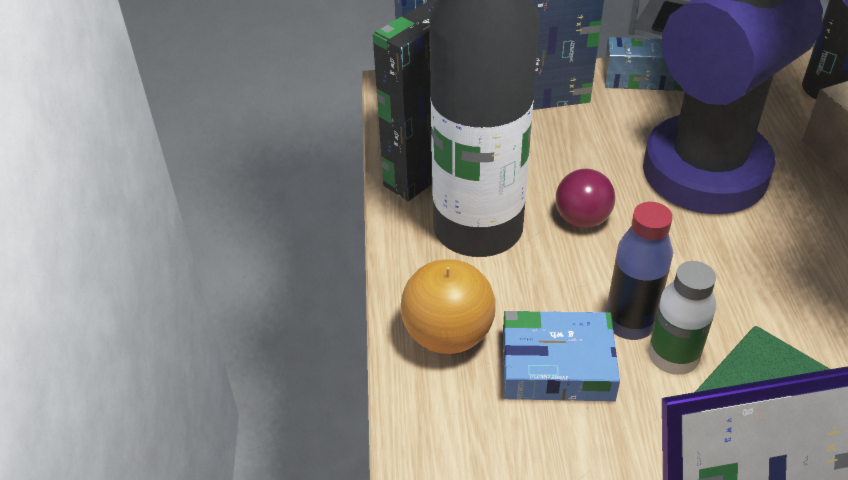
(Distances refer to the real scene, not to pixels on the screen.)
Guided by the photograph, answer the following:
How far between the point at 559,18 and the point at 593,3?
3.7 cm

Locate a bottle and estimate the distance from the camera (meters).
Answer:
[684, 319], 0.718 meters

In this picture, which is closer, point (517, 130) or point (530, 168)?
point (517, 130)

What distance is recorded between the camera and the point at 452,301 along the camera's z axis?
738 millimetres

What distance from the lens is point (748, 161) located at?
2.957 ft

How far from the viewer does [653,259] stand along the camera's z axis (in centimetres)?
72.6

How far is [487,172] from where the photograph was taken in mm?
791

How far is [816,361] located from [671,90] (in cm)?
40.4

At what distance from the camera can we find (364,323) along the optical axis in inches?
67.94

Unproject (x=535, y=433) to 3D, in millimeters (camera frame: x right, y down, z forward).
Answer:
(89, 154, 730)

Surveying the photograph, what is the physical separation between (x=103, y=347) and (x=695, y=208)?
1.946 ft

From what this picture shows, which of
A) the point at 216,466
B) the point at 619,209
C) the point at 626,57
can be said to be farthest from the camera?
the point at 216,466

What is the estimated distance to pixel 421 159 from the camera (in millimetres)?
902

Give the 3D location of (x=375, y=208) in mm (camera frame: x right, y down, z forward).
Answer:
(-48, -31, 917)

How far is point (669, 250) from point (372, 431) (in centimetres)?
27.8

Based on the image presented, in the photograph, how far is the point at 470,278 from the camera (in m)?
0.75

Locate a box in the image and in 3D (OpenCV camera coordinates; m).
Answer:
[559, 356], at (0.110, 0.095, 0.747)

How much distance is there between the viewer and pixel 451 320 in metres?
0.74

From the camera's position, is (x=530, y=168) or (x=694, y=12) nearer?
(x=694, y=12)
